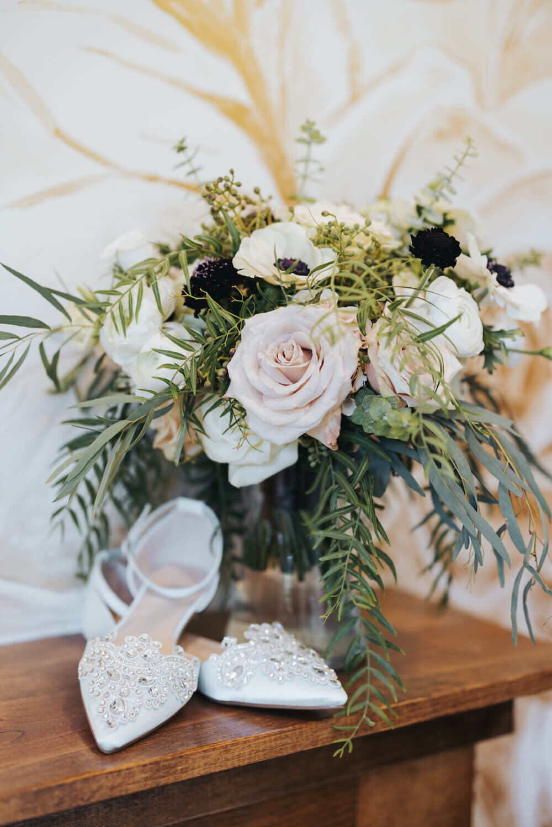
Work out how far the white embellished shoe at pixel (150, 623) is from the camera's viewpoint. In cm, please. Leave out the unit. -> 58.5
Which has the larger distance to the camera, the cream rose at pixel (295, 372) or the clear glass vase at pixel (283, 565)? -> clear glass vase
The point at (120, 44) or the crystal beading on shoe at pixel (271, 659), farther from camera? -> point at (120, 44)
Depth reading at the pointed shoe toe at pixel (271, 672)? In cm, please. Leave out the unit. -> 52.8
